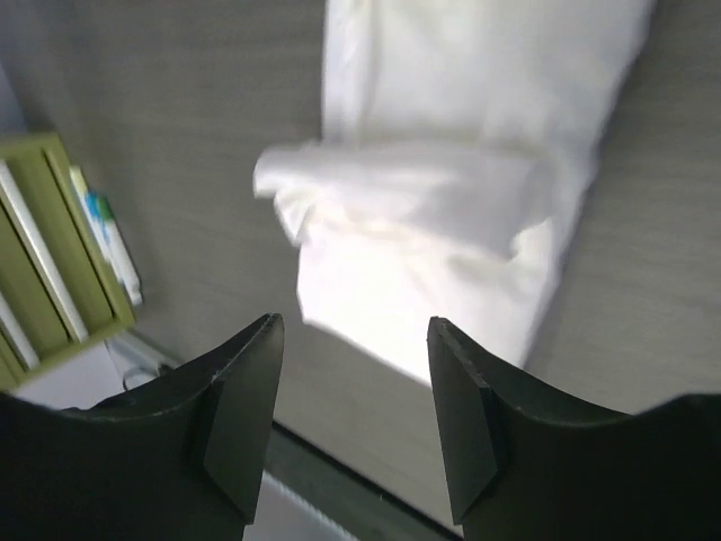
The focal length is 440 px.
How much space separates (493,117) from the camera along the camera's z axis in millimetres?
190

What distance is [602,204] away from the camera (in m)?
0.20

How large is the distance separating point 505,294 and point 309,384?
0.26m

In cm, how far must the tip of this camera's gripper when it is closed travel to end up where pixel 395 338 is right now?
13.9

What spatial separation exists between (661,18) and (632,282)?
0.11m

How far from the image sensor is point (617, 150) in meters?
0.18

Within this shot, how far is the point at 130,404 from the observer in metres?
0.07

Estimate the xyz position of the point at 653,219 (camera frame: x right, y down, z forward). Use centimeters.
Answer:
(12.4, -2.2, 18.6)

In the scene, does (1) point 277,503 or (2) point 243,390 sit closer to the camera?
(2) point 243,390

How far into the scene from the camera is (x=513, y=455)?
6.6 centimetres

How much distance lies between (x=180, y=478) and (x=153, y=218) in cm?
44.7

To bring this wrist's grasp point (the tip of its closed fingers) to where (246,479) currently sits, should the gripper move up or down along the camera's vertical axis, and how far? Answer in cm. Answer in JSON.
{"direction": "down", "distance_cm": 3.1}

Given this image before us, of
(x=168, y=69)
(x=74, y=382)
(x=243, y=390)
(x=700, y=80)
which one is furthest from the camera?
(x=74, y=382)

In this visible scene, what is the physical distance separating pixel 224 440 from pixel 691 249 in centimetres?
19.5

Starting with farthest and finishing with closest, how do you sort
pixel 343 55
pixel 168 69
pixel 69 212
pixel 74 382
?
pixel 74 382
pixel 69 212
pixel 168 69
pixel 343 55

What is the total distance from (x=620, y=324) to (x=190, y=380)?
204 millimetres

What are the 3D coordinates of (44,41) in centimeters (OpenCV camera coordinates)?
(-31.7, -22.9, 43.6)

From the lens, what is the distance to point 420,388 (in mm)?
325

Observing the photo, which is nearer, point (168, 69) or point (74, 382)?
point (168, 69)

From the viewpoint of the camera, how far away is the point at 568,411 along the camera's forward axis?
6.9 cm

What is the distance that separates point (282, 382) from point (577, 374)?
0.30 metres

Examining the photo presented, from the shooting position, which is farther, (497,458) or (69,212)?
(69,212)

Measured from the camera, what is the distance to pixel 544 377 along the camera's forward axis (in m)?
0.26

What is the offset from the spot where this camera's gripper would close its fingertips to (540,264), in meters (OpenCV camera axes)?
(0.085, -0.021, 0.054)

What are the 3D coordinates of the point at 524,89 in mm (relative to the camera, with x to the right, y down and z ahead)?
(68, -75, 183)

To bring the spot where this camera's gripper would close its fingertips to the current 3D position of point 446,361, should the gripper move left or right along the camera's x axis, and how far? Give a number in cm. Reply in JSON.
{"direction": "right", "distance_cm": 2.5}

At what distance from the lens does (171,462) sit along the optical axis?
0.06 m
